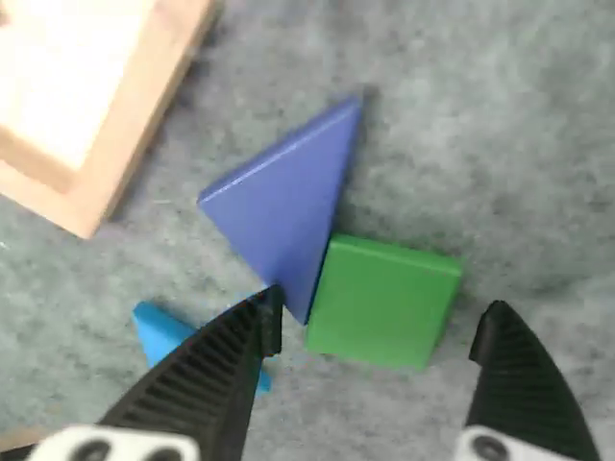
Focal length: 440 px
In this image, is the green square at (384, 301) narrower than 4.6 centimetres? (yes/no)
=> yes
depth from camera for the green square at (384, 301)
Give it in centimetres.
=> Its depth is about 11.1 centimetres.
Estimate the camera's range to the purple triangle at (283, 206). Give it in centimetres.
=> It's 10.3 centimetres away.
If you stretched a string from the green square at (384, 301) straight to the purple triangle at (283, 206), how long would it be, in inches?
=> About 1.4 inches.
